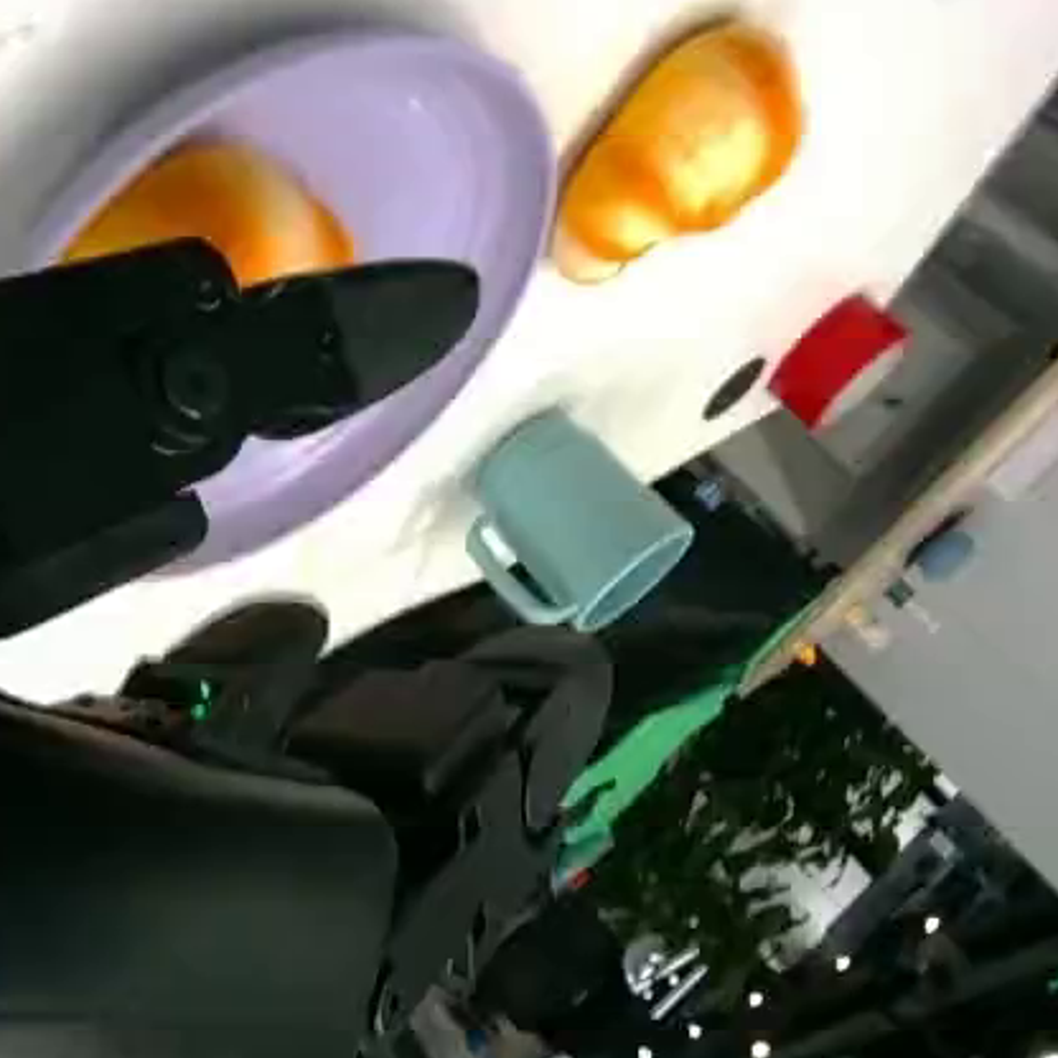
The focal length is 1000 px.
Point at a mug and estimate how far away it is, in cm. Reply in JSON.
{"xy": [581, 522], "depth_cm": 48.9}
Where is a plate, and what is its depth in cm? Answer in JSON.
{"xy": [438, 125], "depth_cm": 27.9}
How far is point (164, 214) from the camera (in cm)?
22.3
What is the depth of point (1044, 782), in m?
2.397
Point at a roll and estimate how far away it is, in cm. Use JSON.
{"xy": [199, 212], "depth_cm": 22.5}
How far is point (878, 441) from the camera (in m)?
2.084
